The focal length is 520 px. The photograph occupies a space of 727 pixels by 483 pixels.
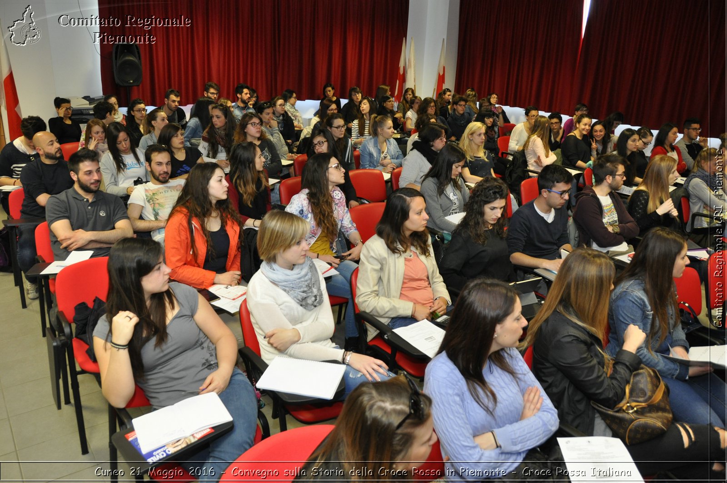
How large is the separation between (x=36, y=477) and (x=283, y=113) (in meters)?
6.17

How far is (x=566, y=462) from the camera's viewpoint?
6.03 feet

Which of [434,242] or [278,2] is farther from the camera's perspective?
[278,2]

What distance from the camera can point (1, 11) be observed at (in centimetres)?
704

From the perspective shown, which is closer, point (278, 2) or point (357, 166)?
point (357, 166)

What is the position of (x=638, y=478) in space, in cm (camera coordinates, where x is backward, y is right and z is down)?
(-181, 97, 83)

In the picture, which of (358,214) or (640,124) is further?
(640,124)

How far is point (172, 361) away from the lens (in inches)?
88.2

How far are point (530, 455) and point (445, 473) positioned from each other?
34 centimetres

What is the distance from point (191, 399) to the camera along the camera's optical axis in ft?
6.59

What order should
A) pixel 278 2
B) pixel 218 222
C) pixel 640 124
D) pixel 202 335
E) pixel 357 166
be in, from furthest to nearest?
pixel 278 2
pixel 640 124
pixel 357 166
pixel 218 222
pixel 202 335

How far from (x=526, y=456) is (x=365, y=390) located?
911mm

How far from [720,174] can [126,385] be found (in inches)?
83.4

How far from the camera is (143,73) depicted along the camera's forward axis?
9.30 m

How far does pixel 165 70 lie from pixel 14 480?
8503 mm

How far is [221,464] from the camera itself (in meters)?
1.98

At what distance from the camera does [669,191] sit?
5.08 meters

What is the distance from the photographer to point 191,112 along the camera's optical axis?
7.33 metres

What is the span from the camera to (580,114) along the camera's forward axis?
751cm

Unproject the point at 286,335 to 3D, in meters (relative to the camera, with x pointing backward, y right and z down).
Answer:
(-2.40, -0.36, 0.44)

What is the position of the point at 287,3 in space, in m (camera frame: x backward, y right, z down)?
(-10.50, -1.55, -4.85)

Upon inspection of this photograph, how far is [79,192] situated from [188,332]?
1.90m

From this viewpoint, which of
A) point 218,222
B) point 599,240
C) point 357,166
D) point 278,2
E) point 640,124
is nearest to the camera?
point 218,222
